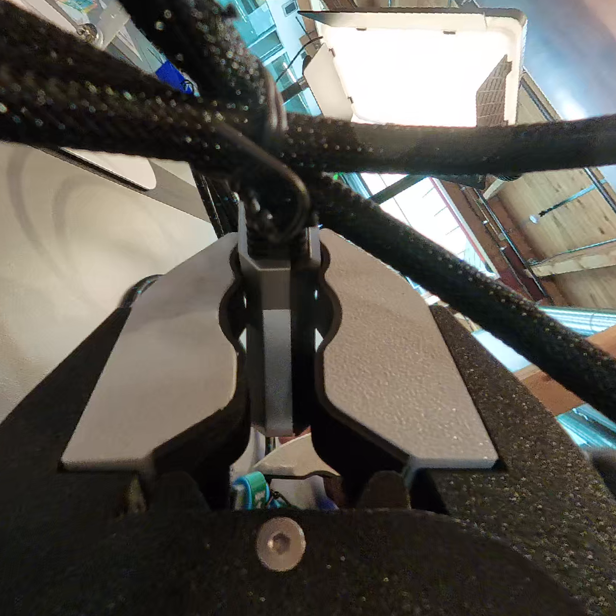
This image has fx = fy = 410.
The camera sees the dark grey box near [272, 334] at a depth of 4 in.
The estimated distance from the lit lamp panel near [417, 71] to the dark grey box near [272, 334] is 23 in.
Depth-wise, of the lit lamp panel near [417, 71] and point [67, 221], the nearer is point [67, 221].
